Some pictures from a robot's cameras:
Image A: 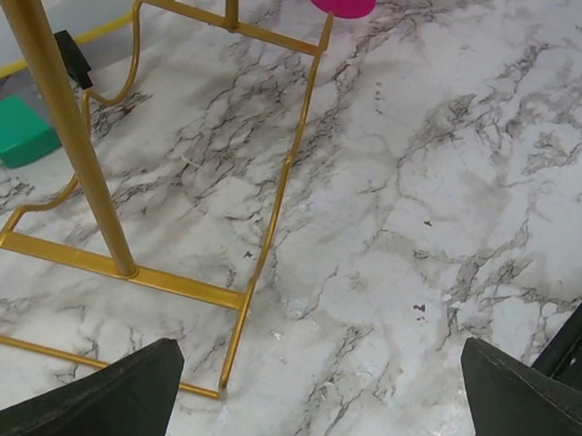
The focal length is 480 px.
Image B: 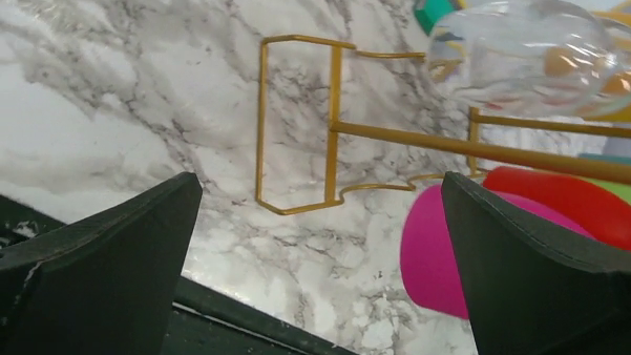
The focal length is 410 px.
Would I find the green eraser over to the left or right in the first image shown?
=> Left
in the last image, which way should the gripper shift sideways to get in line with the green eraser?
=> Right
